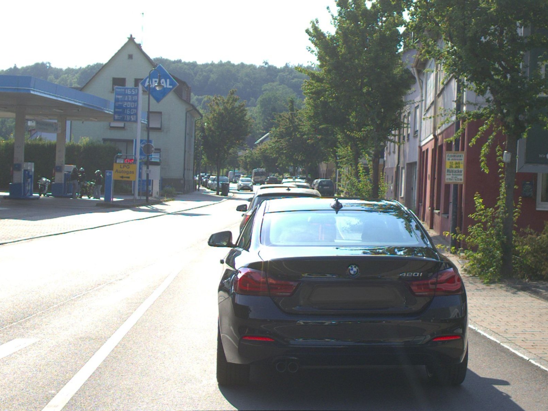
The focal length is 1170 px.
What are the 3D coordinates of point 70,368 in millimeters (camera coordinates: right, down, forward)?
(-1629, 1293, 9392)

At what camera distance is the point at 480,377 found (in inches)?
350

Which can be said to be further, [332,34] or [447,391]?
[332,34]

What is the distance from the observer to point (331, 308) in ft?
24.9

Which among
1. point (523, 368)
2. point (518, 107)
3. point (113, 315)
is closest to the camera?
point (523, 368)

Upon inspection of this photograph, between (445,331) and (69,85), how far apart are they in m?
45.5

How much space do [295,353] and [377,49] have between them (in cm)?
2936

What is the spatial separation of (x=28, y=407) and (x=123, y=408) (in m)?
0.63

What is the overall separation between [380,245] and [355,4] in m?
28.9

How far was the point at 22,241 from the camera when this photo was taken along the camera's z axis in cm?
2782

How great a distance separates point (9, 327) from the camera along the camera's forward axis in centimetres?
1215

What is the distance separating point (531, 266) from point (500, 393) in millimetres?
10054

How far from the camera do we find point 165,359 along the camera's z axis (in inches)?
386

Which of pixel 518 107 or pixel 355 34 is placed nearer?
pixel 518 107

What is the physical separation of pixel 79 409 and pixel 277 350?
1.42 m

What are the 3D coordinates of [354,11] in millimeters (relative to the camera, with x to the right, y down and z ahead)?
(2494, -5980, 36466)

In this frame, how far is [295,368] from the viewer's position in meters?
7.34

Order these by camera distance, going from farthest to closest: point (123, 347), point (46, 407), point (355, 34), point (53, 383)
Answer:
point (355, 34)
point (123, 347)
point (53, 383)
point (46, 407)

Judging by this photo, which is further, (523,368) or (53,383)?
(523,368)

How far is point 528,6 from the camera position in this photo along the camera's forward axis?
15702 mm

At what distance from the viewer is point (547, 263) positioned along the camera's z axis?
18.2 meters

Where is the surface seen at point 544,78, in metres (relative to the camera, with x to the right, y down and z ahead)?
(3.67, -1.72, 15.94)

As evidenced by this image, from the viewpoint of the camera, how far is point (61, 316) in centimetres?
1303
